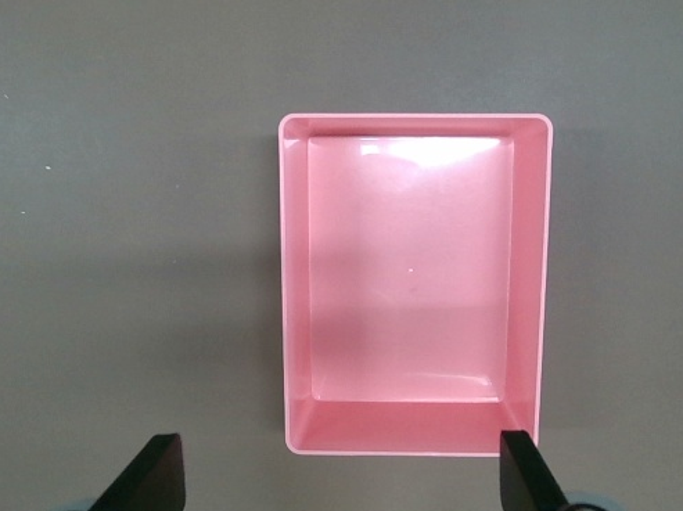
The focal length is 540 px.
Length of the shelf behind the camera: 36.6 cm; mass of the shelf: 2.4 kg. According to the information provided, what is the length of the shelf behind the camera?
36.6 cm

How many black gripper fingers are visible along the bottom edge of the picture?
There are two black gripper fingers visible.

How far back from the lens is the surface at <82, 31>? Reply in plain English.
From where the picture was taken, the surface at <82, 31> is about 57.6 centimeters away.

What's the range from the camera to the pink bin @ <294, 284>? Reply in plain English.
Measured from the camera, the pink bin @ <294, 284> is 53.2 centimeters away.

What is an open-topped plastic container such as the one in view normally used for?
Holding or storing items

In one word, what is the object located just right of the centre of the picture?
Bin

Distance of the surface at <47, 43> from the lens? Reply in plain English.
The surface at <47, 43> appears at a camera distance of 58.2 centimeters.

